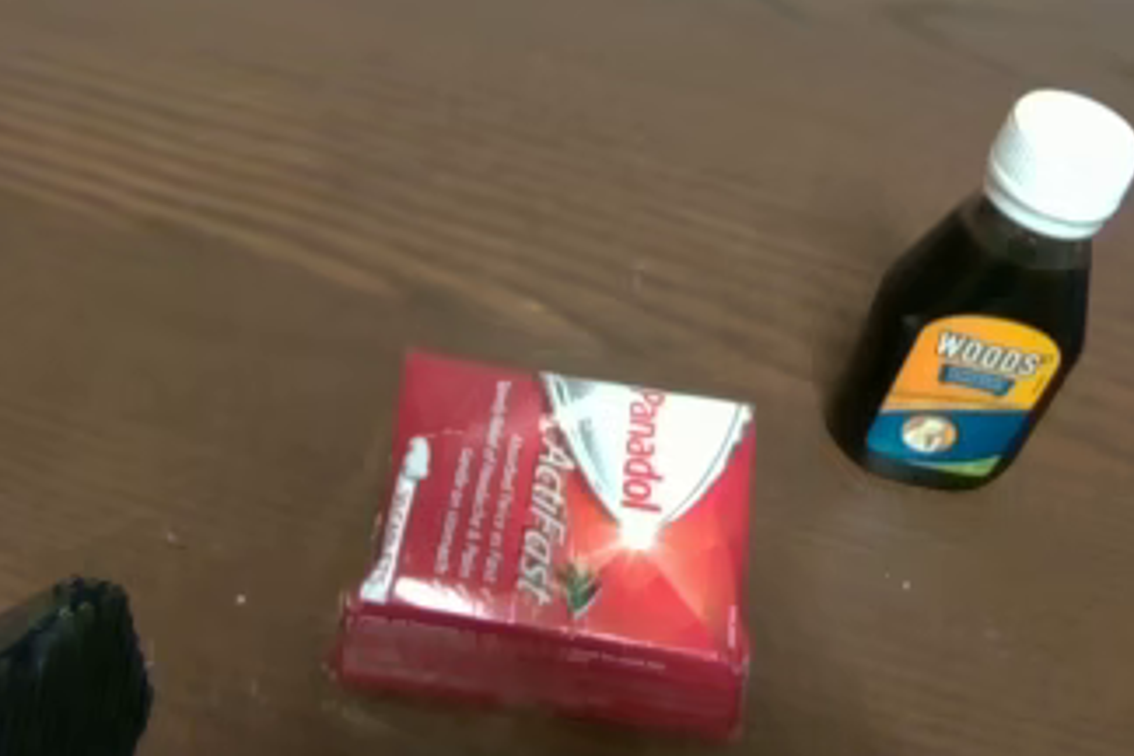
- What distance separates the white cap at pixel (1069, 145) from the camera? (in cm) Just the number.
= 25.1
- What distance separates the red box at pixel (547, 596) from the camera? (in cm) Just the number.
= 23.1
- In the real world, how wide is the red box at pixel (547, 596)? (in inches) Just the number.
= 3.0
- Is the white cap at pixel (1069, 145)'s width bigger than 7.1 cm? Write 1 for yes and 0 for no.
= 0
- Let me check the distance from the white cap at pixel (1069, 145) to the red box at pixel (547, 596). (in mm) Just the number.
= 148
